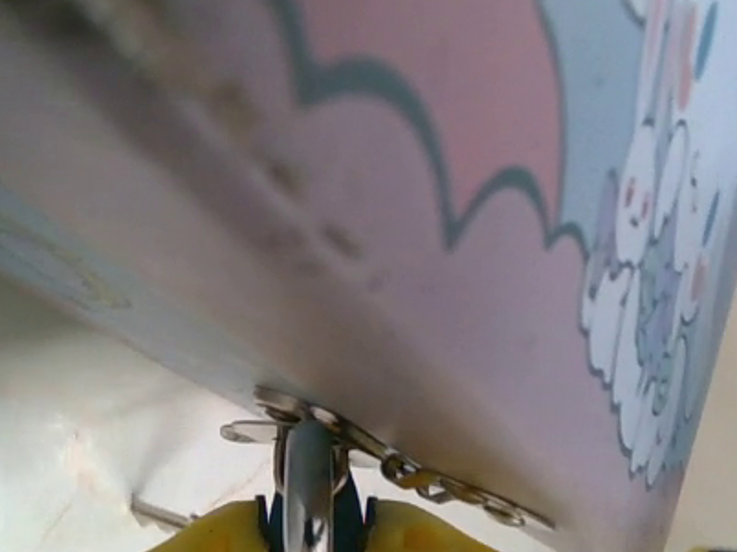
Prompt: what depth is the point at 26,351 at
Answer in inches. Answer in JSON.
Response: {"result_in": 4}

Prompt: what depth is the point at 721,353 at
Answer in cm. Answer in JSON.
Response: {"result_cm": 59}

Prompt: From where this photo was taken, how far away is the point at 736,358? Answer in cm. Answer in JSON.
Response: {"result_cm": 58}

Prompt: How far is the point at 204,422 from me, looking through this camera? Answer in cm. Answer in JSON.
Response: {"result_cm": 15}

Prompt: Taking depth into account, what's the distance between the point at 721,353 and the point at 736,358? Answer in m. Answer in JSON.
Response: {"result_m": 0.01}

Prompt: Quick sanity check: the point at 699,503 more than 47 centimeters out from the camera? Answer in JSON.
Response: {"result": true}

